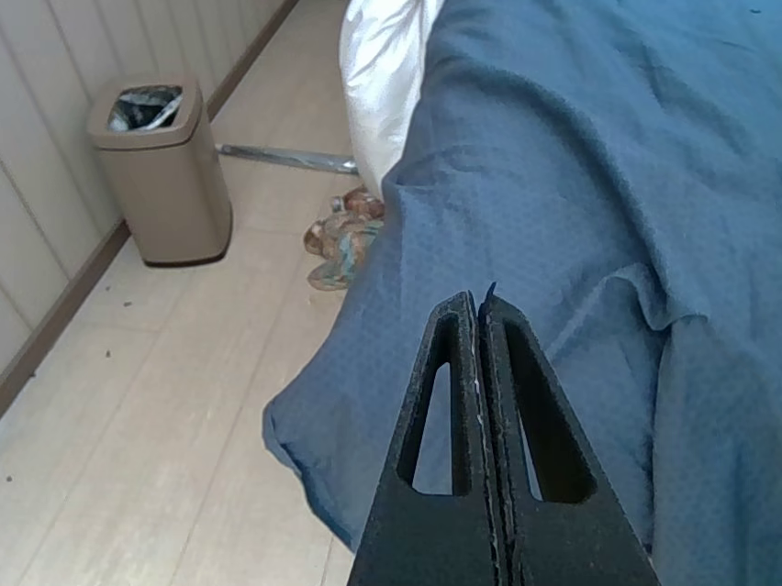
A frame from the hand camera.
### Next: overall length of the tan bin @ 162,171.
About 33.8 cm.

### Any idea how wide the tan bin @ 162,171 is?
Somewhere near 18.3 cm.

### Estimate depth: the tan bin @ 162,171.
About 99.8 cm from the camera.

